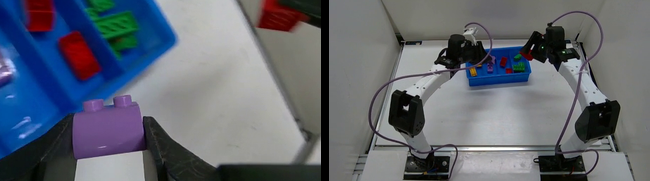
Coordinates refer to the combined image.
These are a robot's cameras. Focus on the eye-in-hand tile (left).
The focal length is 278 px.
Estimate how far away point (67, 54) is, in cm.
36.4
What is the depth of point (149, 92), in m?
0.45
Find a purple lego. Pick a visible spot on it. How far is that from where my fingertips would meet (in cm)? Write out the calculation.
Where the fingertips would meet: at (110, 121), depth: about 14.9 cm
Purple lego: at (109, 128), depth: about 12.7 cm
Ahead = object depth - fingertip depth = 12.7 - 14.9 = -2.2 cm
Right of the fingertips: about 0.0 cm
Down from the fingertips: about 0.1 cm
Distance = sqrt(ahead^2 + right^2 + down^2) = sqrt((-2.2)^2 + 0.0^2 + 0.1^2) = 2.2 cm
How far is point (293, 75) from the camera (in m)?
0.70
